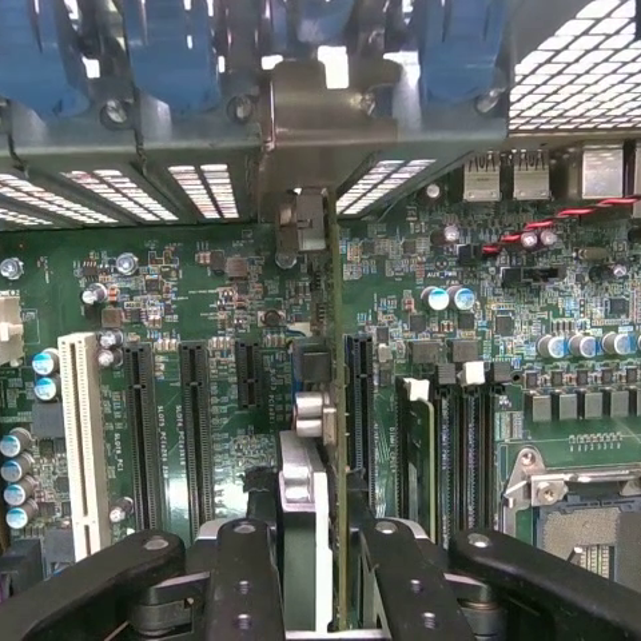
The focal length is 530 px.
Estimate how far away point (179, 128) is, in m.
0.086
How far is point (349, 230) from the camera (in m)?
0.197
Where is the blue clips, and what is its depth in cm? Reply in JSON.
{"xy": [172, 54], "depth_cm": 7.2}
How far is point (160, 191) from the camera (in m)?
0.125
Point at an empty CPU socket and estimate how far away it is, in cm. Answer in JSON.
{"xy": [601, 514], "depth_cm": 20.9}
